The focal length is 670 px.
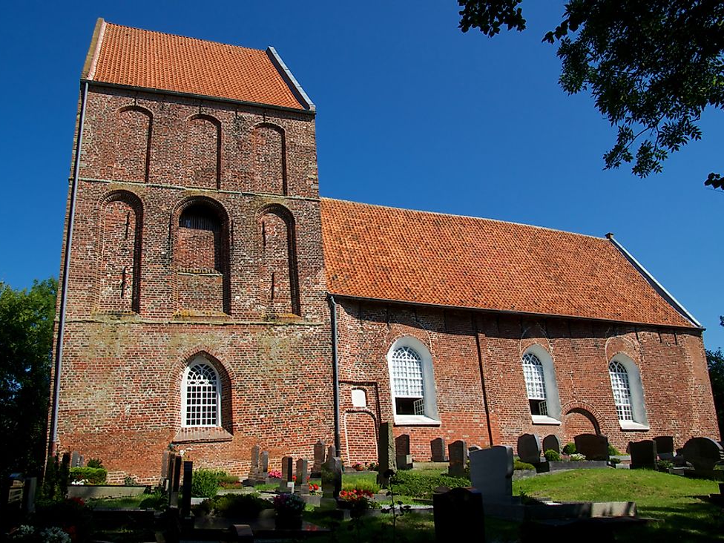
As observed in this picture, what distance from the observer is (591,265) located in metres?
28.1

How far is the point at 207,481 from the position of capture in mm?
13551

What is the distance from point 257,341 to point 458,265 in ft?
29.3

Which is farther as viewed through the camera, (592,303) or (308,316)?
(592,303)

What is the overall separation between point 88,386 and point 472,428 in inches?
432

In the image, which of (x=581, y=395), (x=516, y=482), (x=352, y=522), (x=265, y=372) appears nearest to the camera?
(x=352, y=522)

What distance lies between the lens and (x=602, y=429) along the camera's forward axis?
22697 mm

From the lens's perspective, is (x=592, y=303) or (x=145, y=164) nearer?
(x=145, y=164)

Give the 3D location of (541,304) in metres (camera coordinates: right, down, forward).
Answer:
(6.33, 1.17, 23.60)

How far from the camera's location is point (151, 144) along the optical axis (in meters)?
19.5

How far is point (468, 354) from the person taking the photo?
21223 millimetres

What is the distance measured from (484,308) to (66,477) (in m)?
13.1

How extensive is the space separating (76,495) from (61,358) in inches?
150

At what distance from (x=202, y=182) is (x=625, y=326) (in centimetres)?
1619

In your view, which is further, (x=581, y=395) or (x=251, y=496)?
(x=581, y=395)

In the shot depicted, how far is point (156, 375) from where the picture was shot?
16947 mm

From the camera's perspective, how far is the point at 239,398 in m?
17.5

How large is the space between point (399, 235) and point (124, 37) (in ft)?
39.4

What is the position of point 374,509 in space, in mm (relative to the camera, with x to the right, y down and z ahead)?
(205, 3993, 11172)

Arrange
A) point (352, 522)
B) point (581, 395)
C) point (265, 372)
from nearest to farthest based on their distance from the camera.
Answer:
point (352, 522), point (265, 372), point (581, 395)

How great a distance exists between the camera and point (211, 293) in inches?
726

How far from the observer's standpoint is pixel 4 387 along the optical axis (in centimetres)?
3131

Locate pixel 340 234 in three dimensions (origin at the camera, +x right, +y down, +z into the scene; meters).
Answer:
(-0.75, -1.29, 23.00)
